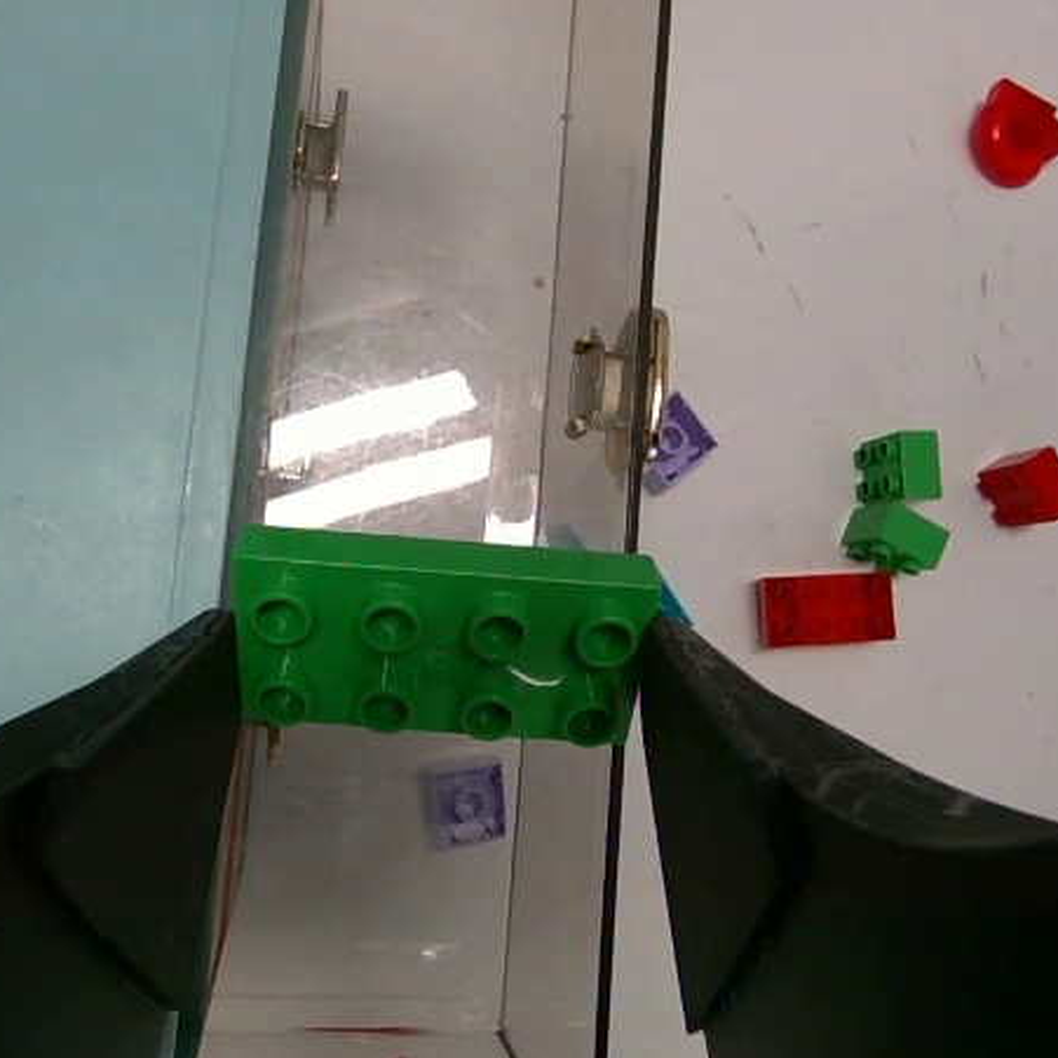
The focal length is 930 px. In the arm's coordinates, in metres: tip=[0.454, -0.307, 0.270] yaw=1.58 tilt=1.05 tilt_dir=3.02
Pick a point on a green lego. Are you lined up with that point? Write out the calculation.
Green lego: at (385, 634)
Where the gripper would land, going straight down: (441, 635)
Offset right in the image ≈ -0.010 m
Offset up in the image ≈ 0.000 m
Image right, in the arm's axes = (cos(yaw), sin(yaw)) = (cos(1.58), sin(1.58)) = (-0.009, 1.000)
Image up, in the arm's axes = (-sin(yaw), cos(yaw)) = (-1.000, -0.009)
Move = offset right × image right + offset up × image up = -0.010 × (-0.009, 1.000) + 0.000 × (-1.000, -0.009) = (0.000, -0.010) m
New position = tip + move = (0.454, -0.307) + (0.000, -0.010) = (0.454, -0.317) m
Distance to move = √(0.000² + (-0.010)²) = 0.010 m
Lined up (within 0.02 m)? 0.010 < 0.02, so yes
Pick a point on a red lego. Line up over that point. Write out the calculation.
Red lego: at (817, 606)
Where the gripper would land, going straight down: (441, 635)
Offset right in the image ≈ 0.209 m
Offset up in the image ≈ 0.022 m
Image right, in the arm's axes = (cos(yaw), sin(yaw)) = (cos(1.58), sin(1.58)) = (-0.009, 1.000)
Image up, in the arm's axes = (-sin(yaw), cos(yaw)) = (-1.000, -0.009)
Move = offset right × image right + offset up × image up = 0.209 × (-0.009, 1.000) + 0.022 × (-1.000, -0.009) = (-0.024, 0.209) m
New position = tip + move = (0.454, -0.307) + (-0.024, 0.209) = (0.430, -0.098) m
Distance to move = √((-0.024)² + 0.209²) = 0.210 m
Lined up before the move (within 0.02 m)? 0.210 ≥ 0.02, so no
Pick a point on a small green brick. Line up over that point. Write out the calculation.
Small green brick: at (885, 536)
Where the gripper would land, going straight down: (441, 635)
Offset right in the image ≈ 0.236 m
Offset up in the image ≈ 0.053 m
Image right, in the arm's axes = (cos(yaw), sin(yaw)) = (cos(1.58), sin(1.58)) = (-0.009, 1.000)
Image up, in the arm's axes = (-sin(yaw), cos(yaw)) = (-1.000, -0.009)
Move = offset right × image right + offset up × image up = 0.236 × (-0.009, 1.000) + 0.053 × (-1.000, -0.009) = (-0.055, 0.236) m
New position = tip + move = (0.454, -0.307) + (-0.055, 0.236) = (0.399, -0.071) m
Distance to move = √((-0.055)² + 0.236²) = 0.242 m
Lined up before the move (within 0.02 m)? 0.242 ≥ 0.02, so no
